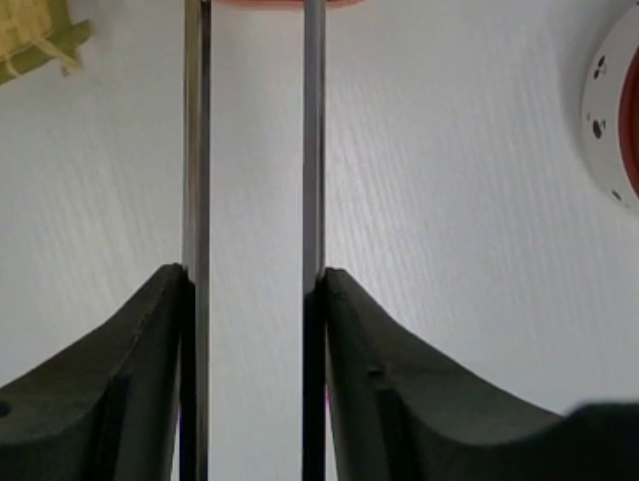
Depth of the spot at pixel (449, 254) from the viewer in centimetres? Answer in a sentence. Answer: The spot at pixel (449, 254) is at a depth of 31.5 cm.
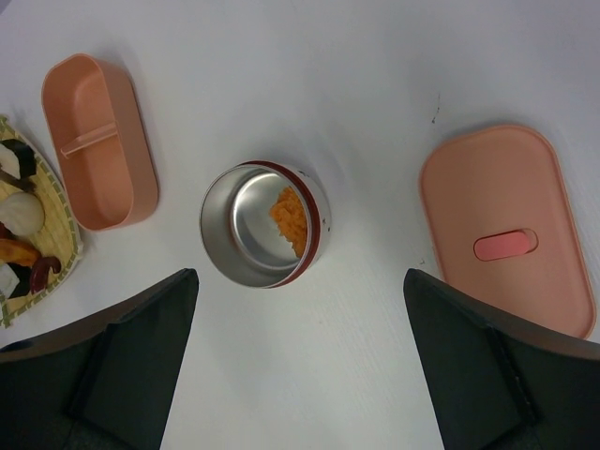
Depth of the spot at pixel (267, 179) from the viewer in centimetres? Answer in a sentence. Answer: The spot at pixel (267, 179) is at a depth of 35.8 cm.
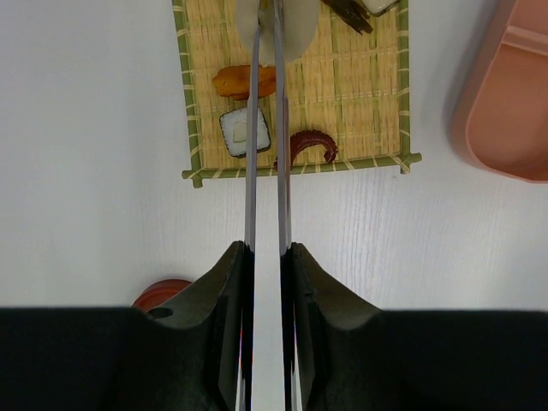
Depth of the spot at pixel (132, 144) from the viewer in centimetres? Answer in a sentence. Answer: The spot at pixel (132, 144) is at a depth of 35.2 cm.
